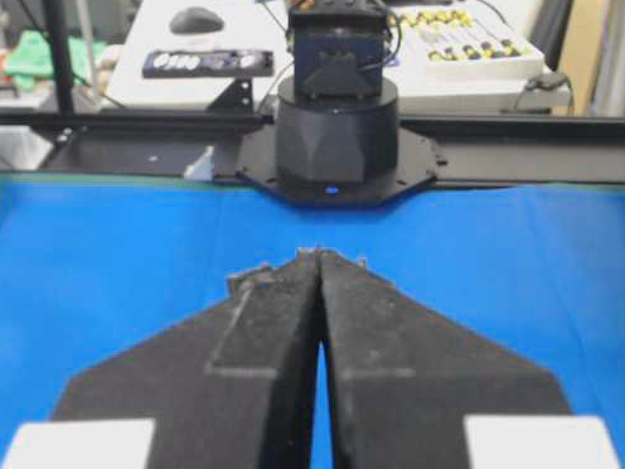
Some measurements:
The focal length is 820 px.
The spot at <410, 80> and the spot at <59, 277>: distance? Roughly is fine. Reply in plain English. -> The real-world distance between the spot at <410, 80> and the spot at <59, 277> is approximately 0.60 m.
The spot at <393, 145> and the spot at <561, 289>: distance? Roughly is fine. Reply in plain English. -> The real-world distance between the spot at <393, 145> and the spot at <561, 289> is approximately 0.23 m.
The spot at <180, 32> and the spot at <463, 226>: distance? Roughly is fine. Reply in plain English. -> The real-world distance between the spot at <180, 32> and the spot at <463, 226> is approximately 0.79 m.
What distance separates the spot at <78, 322> from the camera? Roughly is fine. Reply in plain English. -> The spot at <78, 322> has a depth from the camera of 0.63 m.
Tell me how far into the scene the spot at <410, 80> sits, measured from the camera. Roughly is fine. Reply in plain English. -> From the look of it, the spot at <410, 80> is 1.11 m from the camera.
Let me know the depth of the spot at <393, 145>. Roughly is fine. Reply in plain English. -> The photo places the spot at <393, 145> at a depth of 0.82 m.
What's the depth to the spot at <59, 277>? Roughly is fine. Reply in plain English. -> The depth of the spot at <59, 277> is 0.69 m.
As seen in the photo, which lies farther from the camera: the spot at <180, 32> or the spot at <463, 226>? Reply in plain English. -> Of the spot at <180, 32> and the spot at <463, 226>, the more remote from the camera is the spot at <180, 32>.
